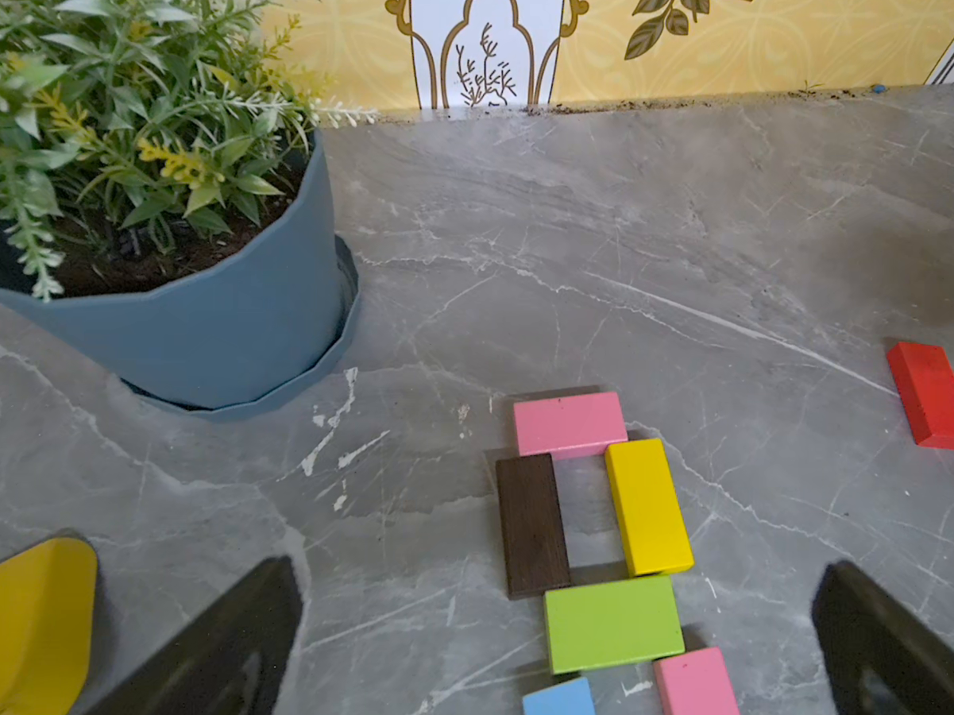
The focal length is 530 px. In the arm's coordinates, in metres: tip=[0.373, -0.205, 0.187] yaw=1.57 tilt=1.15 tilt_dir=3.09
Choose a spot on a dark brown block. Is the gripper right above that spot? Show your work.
Dark brown block: at (529, 522)
Where the gripper would land: (504, 680)
Offset right in the picture ≈ 0.009 m
Offset up in the picture ≈ 0.059 m
Picture right, in the arm's axes = (cos(yaw), sin(yaw)) = (cos(1.57), sin(1.57)) = (0.001, 1.000)
Picture up, in the arm's axes = (-sin(yaw), cos(yaw)) = (-1.000, 0.001)
Move = offset right × picture right + offset up × picture up = 0.009 × (0.001, 1.000) + 0.059 × (-1.000, 0.001) = (-0.059, 0.009) m
New position = tip + move = (0.373, -0.205) + (-0.059, 0.009) = (0.314, -0.196) m
Length of the move = √((-0.059)² + 0.009²) = 0.060 m
Lined up (within 0.02 m)? 0.060 ≥ 0.02, so no
